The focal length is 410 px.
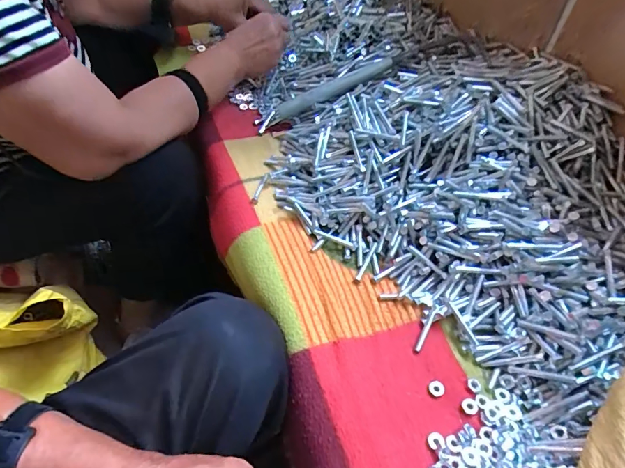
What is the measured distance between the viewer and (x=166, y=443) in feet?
1.094

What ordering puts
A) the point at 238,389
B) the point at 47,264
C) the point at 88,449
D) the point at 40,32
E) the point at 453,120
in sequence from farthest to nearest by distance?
the point at 47,264 → the point at 453,120 → the point at 40,32 → the point at 238,389 → the point at 88,449

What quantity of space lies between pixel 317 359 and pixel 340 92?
1.322ft

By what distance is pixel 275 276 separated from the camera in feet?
1.567

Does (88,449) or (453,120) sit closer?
(88,449)

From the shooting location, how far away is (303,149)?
60.4 centimetres

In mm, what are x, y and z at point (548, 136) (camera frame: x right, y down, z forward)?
(282, -117, 520)

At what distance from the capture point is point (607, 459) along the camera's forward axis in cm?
32.4

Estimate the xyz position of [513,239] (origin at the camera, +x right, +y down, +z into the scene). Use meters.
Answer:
(0.221, 0.007, 0.474)

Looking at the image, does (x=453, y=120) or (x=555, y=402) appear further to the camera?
(x=453, y=120)

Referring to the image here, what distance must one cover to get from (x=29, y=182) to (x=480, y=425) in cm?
64.2

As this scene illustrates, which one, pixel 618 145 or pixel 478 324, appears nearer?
pixel 478 324

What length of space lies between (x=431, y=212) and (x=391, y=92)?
0.195m

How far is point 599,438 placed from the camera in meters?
0.339

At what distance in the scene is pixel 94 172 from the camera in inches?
20.44

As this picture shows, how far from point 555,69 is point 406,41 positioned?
237 mm

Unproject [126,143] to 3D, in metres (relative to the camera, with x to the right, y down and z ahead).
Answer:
(-0.237, -0.116, 0.497)

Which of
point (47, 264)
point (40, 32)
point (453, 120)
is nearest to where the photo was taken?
point (40, 32)

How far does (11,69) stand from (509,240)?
22.42 inches

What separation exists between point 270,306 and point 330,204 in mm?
159

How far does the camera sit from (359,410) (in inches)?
15.51

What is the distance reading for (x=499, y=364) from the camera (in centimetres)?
44.2

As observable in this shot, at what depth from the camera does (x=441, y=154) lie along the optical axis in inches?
21.15
